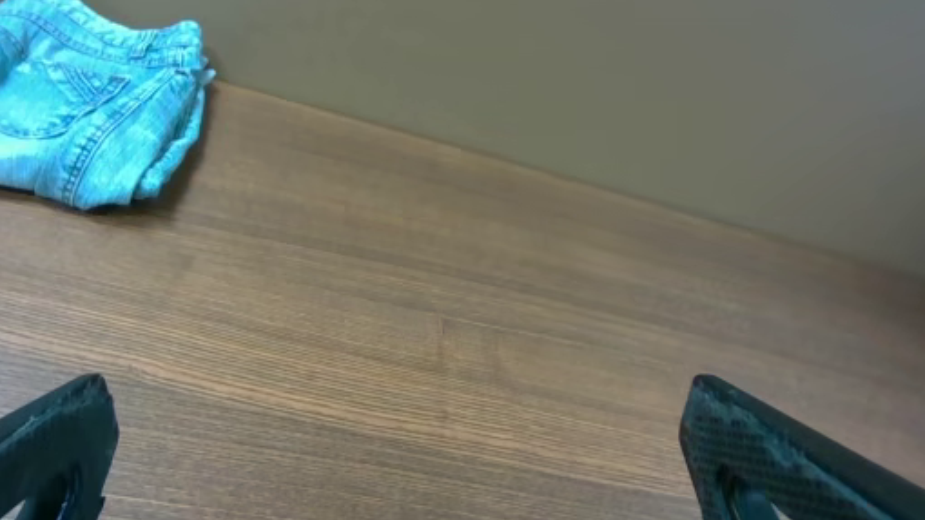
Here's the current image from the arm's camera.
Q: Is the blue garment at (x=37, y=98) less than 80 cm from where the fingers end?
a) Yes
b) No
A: a
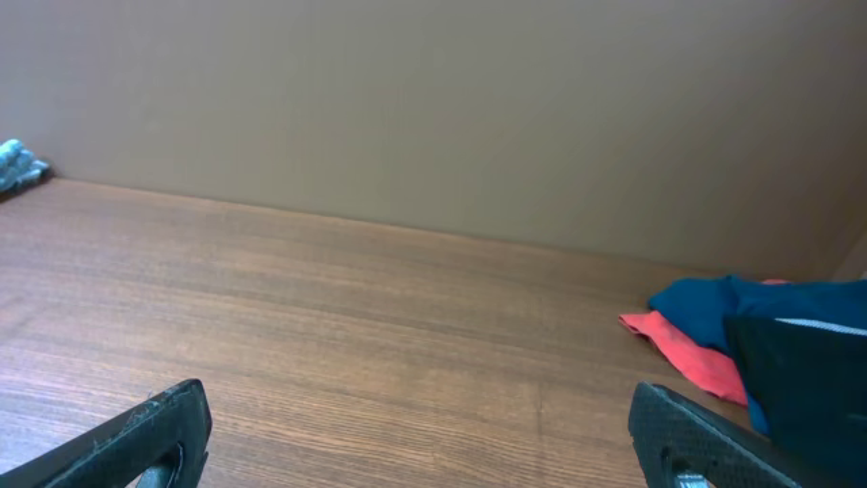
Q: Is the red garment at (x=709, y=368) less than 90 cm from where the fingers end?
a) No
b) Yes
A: b
